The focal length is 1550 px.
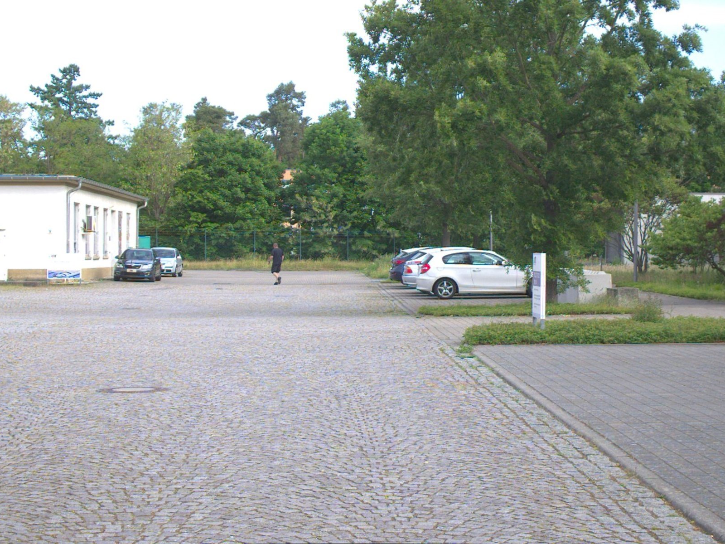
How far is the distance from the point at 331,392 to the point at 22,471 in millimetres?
6215

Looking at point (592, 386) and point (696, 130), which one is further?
point (696, 130)

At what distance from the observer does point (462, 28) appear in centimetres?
3278

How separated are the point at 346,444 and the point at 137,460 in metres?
1.78

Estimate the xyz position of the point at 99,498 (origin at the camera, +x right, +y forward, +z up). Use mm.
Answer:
(-1609, 9506, -1380)

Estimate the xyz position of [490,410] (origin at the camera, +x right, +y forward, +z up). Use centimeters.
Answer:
(120, 1448, -128)

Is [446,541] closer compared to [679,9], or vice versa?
[446,541]

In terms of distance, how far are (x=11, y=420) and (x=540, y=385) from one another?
5885 millimetres

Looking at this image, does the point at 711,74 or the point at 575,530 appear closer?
the point at 575,530

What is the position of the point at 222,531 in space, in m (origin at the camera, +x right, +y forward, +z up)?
(-0.75, 8.35, -1.39)

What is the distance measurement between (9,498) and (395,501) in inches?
93.5

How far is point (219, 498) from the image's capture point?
943 cm

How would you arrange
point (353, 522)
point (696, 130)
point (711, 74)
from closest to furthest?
point (353, 522)
point (696, 130)
point (711, 74)

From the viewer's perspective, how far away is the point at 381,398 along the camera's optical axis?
1572 cm

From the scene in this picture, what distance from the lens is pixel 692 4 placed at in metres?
34.3

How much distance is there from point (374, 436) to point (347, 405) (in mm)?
2564

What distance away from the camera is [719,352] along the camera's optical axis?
21463mm

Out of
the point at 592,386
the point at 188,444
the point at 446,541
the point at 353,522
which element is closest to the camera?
the point at 446,541

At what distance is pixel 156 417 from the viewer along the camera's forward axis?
45.8 ft

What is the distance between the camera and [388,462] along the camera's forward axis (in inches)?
433

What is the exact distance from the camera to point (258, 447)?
11781 mm

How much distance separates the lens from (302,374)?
18.6m

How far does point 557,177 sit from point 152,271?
3564 cm
